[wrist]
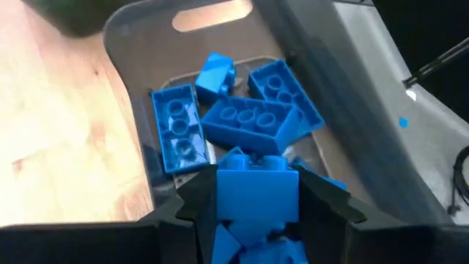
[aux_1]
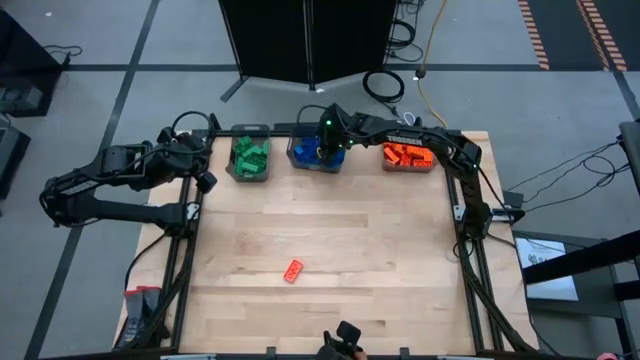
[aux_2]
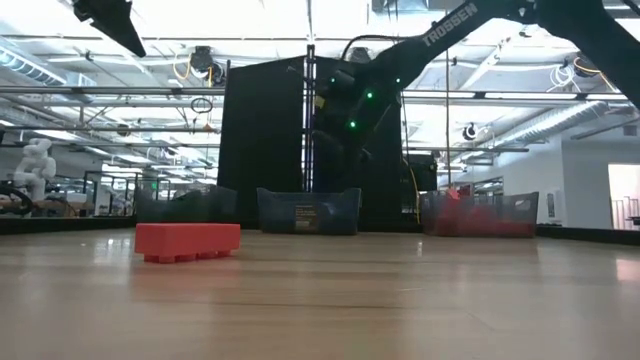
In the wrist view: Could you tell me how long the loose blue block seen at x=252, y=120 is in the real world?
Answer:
About 0.07 m
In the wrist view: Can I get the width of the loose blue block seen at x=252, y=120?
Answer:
About 0.04 m
